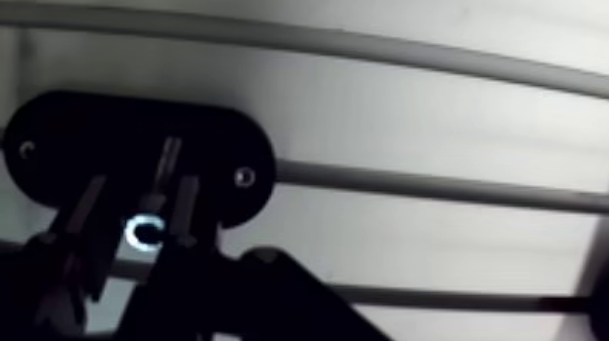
* **point (76, 267) depth estimate (inches):** 5.1
* **closer: point (285, 209) or point (100, 273):** point (100, 273)
* **distance camera to point (295, 62) (inches):** 8.3
* **depth order point (161, 159) vs point (176, 205) - farther:** point (161, 159)
* **point (429, 329) depth (inches):** 9.9
* **spatial distance point (176, 205) to point (295, 62) (inches):** 3.0
